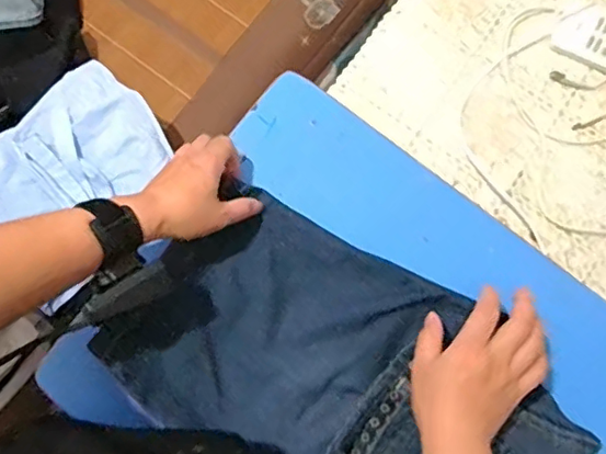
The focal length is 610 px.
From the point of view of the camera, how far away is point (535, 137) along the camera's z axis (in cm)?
65.6

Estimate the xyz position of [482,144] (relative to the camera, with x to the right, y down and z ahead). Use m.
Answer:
(0.181, -0.086, 0.650)

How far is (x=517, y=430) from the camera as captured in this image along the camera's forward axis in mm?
558

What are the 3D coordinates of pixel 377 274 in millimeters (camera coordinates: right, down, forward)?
(66, 44, 581)

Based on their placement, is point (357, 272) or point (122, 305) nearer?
point (122, 305)

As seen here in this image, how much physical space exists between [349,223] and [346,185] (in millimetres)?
41

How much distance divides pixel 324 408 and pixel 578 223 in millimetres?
317

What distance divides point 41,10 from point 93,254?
69.5 centimetres

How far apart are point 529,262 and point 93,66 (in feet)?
2.113

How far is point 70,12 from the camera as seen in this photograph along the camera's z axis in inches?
38.38

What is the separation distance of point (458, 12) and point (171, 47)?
0.521 meters

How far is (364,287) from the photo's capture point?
1.908 feet

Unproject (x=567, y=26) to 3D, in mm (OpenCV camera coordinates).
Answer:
(271, -209, 663)

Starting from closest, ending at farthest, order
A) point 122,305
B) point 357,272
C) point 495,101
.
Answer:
point 122,305
point 357,272
point 495,101

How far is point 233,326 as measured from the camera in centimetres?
57.1

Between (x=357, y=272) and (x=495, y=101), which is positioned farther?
(x=495, y=101)

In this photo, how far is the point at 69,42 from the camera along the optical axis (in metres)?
0.958

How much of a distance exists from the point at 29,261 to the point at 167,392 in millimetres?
211

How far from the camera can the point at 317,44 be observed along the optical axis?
1.039m

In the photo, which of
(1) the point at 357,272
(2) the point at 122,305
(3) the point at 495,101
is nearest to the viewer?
(2) the point at 122,305

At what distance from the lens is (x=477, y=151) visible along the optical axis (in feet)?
2.122

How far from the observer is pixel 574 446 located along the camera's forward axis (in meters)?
0.553
